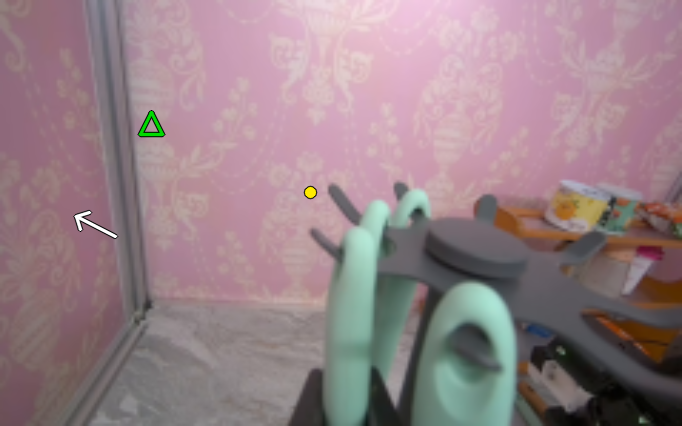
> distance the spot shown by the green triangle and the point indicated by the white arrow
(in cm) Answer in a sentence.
The spot shown by the green triangle and the point indicated by the white arrow sit about 18.1 cm from each other.
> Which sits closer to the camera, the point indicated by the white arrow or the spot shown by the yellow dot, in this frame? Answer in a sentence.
Out of the point indicated by the white arrow and the spot shown by the yellow dot, closest to the camera is the point indicated by the white arrow.
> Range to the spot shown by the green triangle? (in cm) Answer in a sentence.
The distance between the lens and the spot shown by the green triangle is 51.9 cm.
